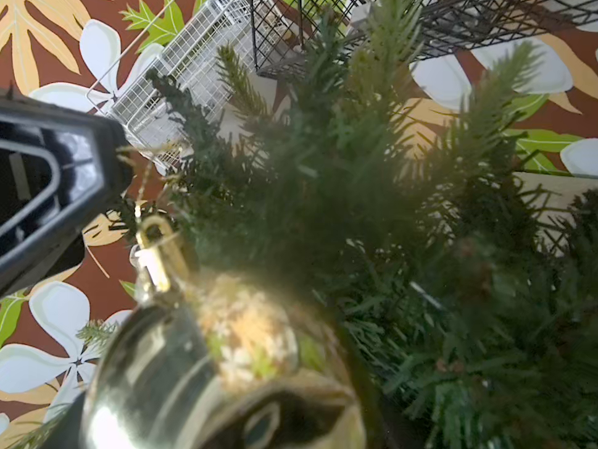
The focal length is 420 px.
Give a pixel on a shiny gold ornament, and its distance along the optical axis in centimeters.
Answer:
(229, 399), 6.6 centimeters

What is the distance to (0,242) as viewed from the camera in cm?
9.3

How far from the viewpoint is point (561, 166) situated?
0.554 m

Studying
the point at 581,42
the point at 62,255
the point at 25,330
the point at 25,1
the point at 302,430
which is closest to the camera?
the point at 302,430

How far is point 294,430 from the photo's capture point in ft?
0.226

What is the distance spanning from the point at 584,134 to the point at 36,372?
804mm

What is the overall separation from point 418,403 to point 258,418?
8.8 cm

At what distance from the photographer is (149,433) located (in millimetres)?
65

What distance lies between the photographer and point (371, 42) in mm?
151

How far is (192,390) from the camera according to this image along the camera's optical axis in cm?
6.6

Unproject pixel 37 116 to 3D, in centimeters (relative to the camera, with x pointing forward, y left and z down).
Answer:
(8.5, 6.1, -2.3)

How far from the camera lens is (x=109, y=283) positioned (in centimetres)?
67.2

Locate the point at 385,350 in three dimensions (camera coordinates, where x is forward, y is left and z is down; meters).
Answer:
(0.158, -0.028, 0.040)

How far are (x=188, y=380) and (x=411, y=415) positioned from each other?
96mm

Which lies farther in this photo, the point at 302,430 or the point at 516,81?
the point at 516,81

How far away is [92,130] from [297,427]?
0.067 m

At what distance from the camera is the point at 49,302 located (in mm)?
630

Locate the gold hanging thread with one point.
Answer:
(140, 210)

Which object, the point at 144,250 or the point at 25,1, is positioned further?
the point at 25,1
